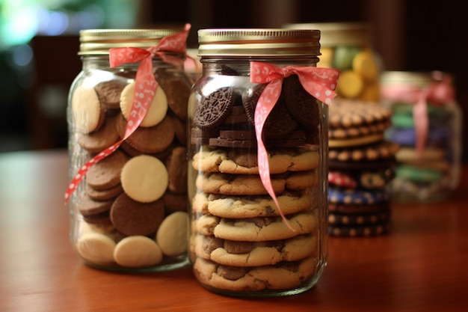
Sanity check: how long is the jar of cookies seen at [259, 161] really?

~18.4 centimeters.

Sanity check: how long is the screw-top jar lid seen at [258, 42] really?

~8.3 centimeters.

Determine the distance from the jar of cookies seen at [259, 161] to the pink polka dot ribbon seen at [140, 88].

~12.5 centimeters.

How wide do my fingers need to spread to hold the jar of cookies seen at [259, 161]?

~9.5 centimeters.

